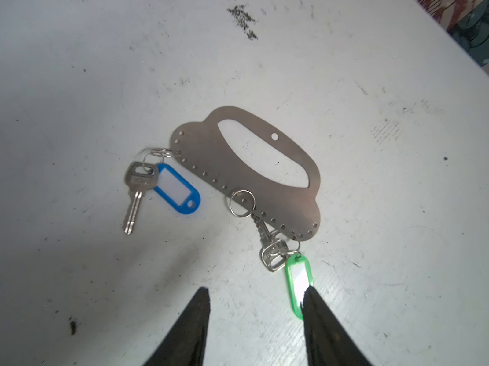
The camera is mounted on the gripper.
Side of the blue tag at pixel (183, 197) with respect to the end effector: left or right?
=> left
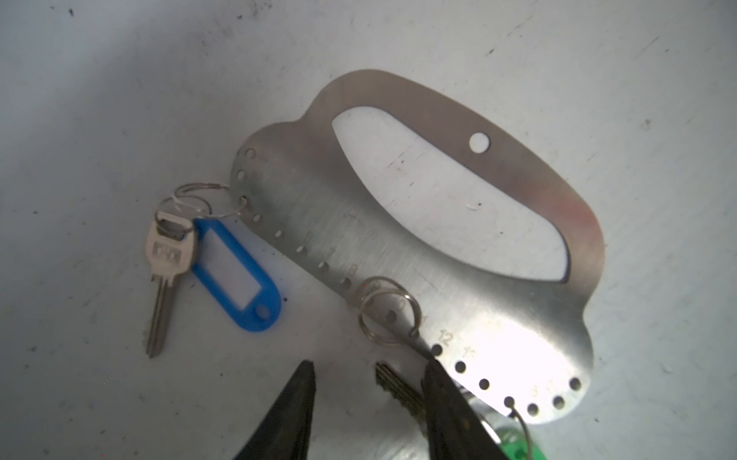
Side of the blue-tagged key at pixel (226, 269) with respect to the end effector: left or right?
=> left
